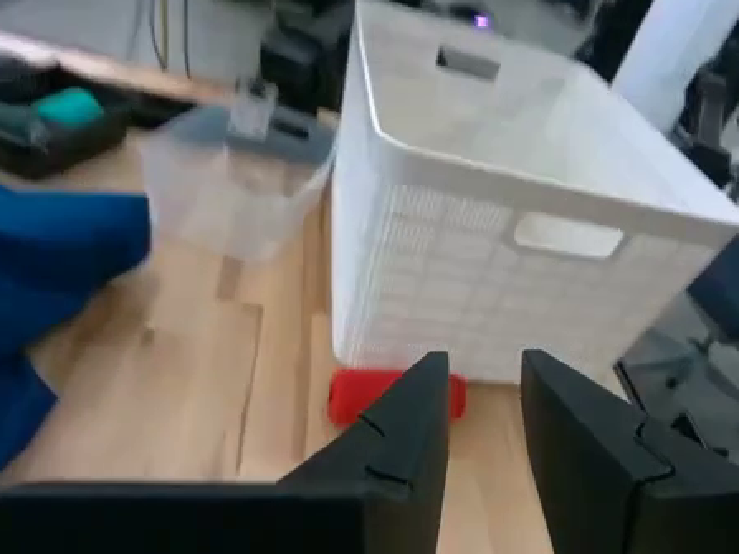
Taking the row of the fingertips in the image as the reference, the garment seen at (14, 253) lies above it.
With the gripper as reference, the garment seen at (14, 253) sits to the left.
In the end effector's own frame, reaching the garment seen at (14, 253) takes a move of 29.5 cm left, 5.1 cm down and 24.0 cm forward.
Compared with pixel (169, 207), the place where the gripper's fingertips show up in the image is lower.
